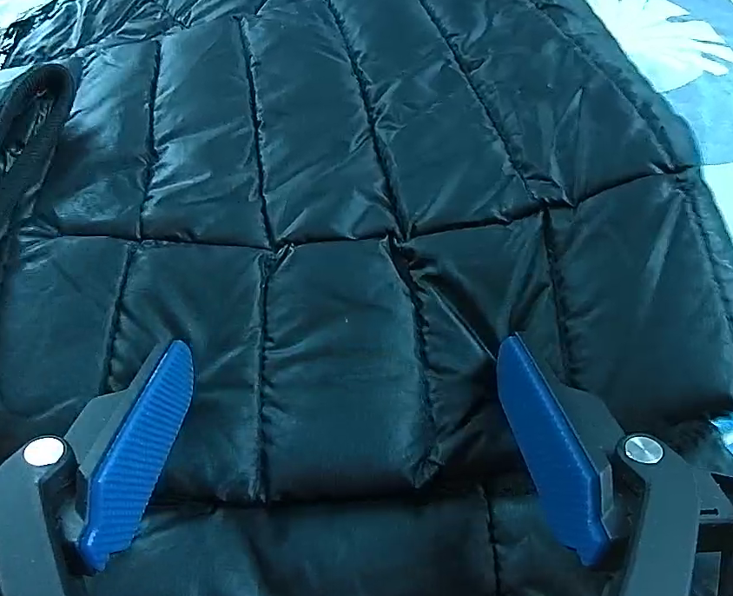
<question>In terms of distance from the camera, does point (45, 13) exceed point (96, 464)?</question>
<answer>Yes</answer>
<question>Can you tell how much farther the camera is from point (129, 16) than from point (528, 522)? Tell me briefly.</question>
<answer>That's about 12.7 centimeters.</answer>
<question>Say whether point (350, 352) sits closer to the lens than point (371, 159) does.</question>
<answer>Yes</answer>
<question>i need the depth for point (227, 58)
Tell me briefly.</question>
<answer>I'd estimate 18.7 centimeters.</answer>
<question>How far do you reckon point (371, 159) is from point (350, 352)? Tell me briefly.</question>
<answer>Looks like 5.9 centimeters.</answer>
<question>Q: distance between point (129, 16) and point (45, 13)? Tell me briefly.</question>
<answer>It comes to 9.0 centimeters.</answer>
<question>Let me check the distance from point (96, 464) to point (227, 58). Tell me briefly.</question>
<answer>My estimate is 16.4 centimeters.</answer>
